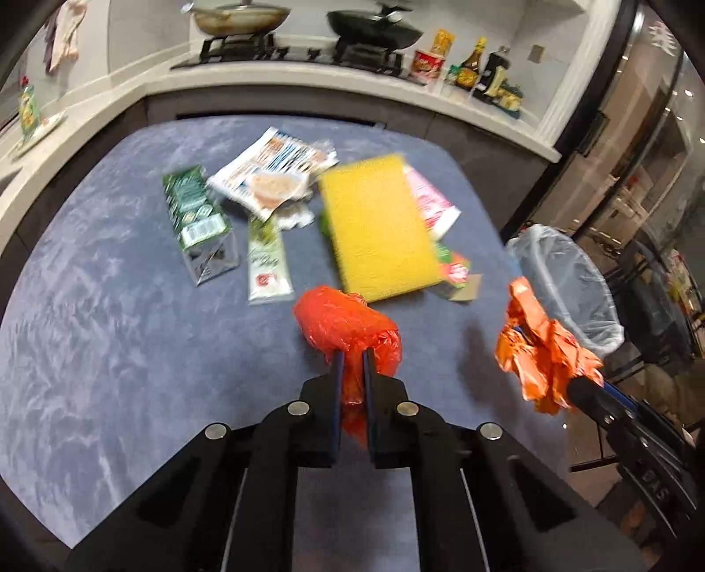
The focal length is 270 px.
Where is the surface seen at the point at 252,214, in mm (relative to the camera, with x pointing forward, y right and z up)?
(245, -98, 70)

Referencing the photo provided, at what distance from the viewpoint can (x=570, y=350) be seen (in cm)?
12.6

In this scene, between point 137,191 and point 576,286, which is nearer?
point 137,191

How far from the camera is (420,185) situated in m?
0.252

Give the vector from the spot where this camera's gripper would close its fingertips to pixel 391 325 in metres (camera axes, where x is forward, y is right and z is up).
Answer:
(0.007, 0.020, 0.015)

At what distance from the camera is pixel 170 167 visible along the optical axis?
0.294 meters

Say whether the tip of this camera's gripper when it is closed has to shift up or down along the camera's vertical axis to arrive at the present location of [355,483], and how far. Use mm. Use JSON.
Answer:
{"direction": "down", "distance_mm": 97}

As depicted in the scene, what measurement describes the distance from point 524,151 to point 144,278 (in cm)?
100.8

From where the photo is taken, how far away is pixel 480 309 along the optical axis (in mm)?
252

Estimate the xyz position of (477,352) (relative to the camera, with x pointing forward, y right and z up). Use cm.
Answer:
(22.2, 11.2, -6.0)

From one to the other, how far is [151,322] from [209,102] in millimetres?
631

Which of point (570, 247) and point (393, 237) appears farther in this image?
point (570, 247)

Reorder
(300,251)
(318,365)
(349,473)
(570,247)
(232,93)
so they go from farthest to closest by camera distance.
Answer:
1. (232,93)
2. (570,247)
3. (300,251)
4. (318,365)
5. (349,473)

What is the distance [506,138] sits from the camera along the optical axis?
65.6cm

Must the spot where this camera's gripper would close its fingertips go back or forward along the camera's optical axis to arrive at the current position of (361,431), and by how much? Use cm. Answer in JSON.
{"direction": "back", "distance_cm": 2.4}

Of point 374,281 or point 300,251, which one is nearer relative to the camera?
point 374,281

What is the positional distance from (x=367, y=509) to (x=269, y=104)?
2.516 feet

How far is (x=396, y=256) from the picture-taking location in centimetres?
20.7

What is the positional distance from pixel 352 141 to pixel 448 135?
42.8cm

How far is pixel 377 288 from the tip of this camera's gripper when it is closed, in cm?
8.3

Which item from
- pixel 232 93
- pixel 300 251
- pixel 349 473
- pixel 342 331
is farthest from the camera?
pixel 232 93

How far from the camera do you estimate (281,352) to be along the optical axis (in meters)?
0.191

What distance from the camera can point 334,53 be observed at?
2.067 ft

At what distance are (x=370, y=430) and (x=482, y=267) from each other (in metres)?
0.269

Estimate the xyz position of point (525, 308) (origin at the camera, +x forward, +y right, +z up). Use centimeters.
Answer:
(15.3, 11.3, -1.5)

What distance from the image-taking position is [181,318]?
0.187m

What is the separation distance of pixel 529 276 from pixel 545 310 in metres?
0.055
